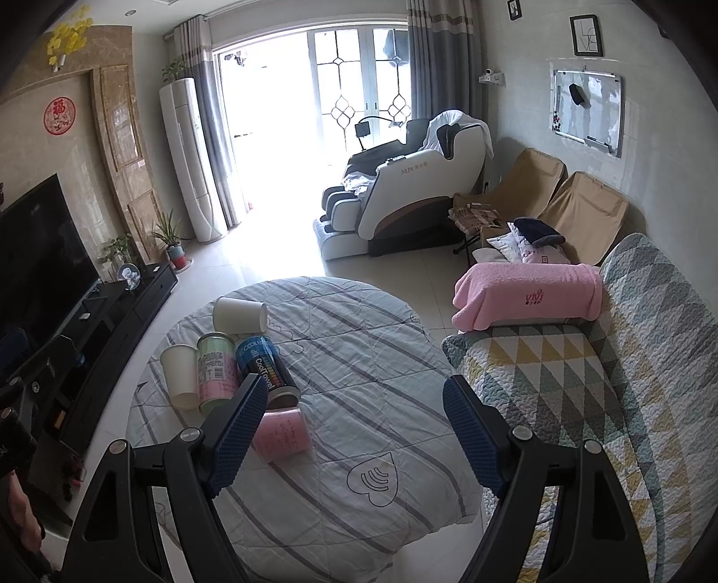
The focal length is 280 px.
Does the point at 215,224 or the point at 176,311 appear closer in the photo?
the point at 176,311

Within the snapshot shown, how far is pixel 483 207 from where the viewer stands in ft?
5.58

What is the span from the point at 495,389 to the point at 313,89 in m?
2.89

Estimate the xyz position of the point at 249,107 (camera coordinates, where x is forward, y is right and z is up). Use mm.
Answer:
(2356, -1181, 2255)

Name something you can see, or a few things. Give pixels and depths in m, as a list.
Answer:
- patterned quilt (584, 381): 0.678 m
- pink towel (525, 296): 0.804 m

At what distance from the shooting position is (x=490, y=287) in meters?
0.79

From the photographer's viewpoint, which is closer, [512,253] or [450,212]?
[512,253]

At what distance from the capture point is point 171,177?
2111 millimetres

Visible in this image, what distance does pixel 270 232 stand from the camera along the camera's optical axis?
8.218 ft

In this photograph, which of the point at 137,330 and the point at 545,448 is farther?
the point at 137,330

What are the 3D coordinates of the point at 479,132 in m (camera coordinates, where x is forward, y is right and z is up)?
(1.529, 0.885, 1.239)

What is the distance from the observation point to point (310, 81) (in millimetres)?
2038

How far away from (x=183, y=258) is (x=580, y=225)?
289.5 cm

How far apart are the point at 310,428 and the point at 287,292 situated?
0.31 m

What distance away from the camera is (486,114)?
194.7 centimetres

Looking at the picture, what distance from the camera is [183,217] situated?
240.9 cm

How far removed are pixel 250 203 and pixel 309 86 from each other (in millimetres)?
1577

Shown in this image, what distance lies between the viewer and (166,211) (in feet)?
6.92
